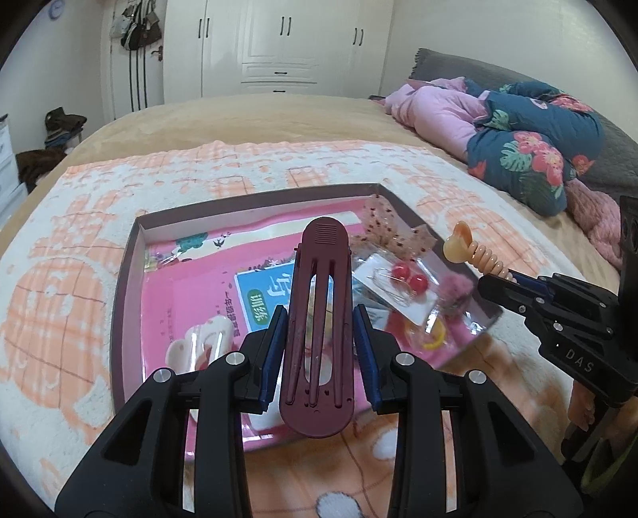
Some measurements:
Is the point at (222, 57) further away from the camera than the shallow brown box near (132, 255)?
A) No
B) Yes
B
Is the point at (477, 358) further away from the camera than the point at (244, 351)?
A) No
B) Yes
B
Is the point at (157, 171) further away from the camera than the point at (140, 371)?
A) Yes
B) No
A
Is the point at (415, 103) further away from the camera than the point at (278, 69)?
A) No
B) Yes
A
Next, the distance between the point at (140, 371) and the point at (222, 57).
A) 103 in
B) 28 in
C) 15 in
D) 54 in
A
